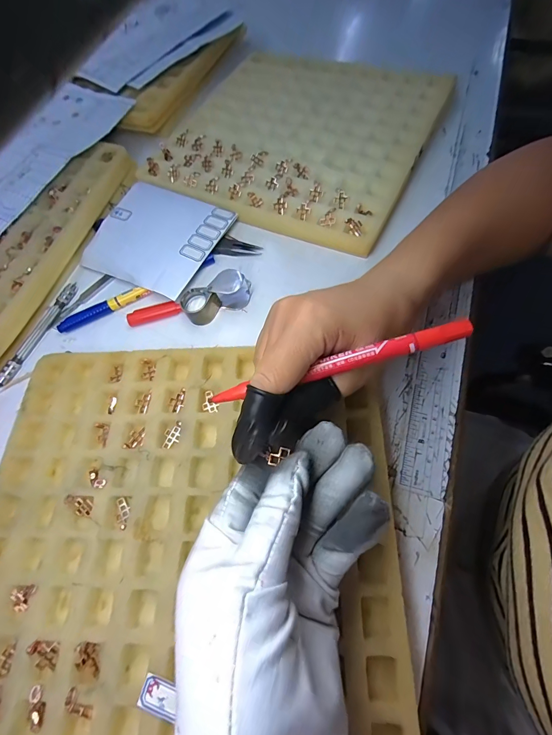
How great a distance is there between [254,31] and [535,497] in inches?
37.83

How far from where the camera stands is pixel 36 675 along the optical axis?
0.184 meters

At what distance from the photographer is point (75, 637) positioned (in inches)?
7.30

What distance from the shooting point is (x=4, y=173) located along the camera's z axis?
335 mm

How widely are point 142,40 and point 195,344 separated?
0.418m

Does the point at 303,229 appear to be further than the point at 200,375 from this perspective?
Yes

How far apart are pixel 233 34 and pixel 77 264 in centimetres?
36.3

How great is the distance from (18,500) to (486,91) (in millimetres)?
600

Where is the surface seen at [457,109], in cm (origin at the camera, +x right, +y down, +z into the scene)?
(20.0, -28.4, 37.2)

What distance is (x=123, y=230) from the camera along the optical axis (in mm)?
323

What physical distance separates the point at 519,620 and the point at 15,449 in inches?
13.21

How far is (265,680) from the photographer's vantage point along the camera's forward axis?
0.112m

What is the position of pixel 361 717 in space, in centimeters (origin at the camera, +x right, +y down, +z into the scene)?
(4.1, 16.9, 16.3)

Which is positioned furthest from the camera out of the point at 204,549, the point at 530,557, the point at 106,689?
the point at 530,557

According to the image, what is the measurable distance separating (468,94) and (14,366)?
0.541 m

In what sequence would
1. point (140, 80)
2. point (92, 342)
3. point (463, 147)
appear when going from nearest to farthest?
point (92, 342)
point (463, 147)
point (140, 80)

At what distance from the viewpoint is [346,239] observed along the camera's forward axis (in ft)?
0.972

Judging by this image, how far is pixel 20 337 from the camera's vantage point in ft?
0.930

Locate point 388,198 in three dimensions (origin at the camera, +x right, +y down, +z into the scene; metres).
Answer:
(0.104, -0.157, 0.314)

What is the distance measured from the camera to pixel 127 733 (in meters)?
0.179

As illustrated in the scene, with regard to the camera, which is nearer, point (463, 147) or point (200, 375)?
point (200, 375)

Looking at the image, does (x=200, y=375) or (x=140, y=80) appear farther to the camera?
(x=140, y=80)

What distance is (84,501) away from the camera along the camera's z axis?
0.223m
